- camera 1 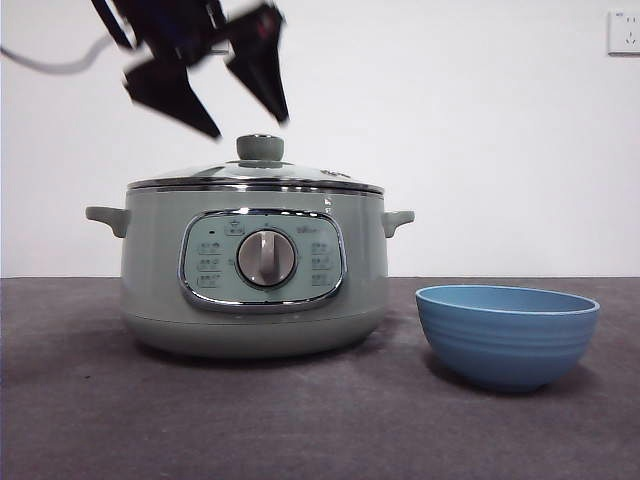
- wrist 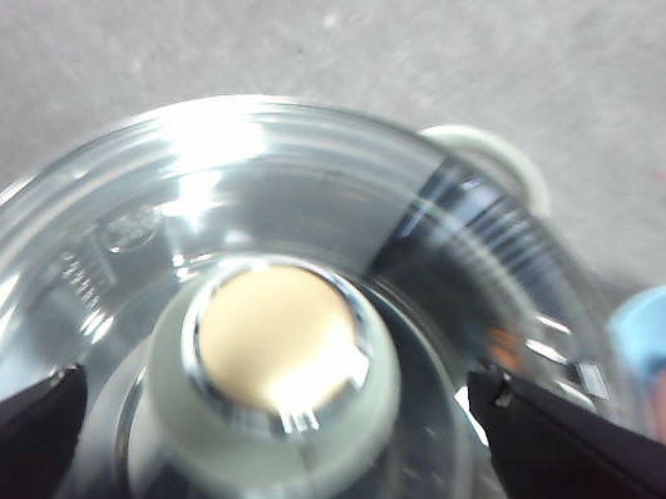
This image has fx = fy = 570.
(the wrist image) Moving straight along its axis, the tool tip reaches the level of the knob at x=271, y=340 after 1 centimeter.
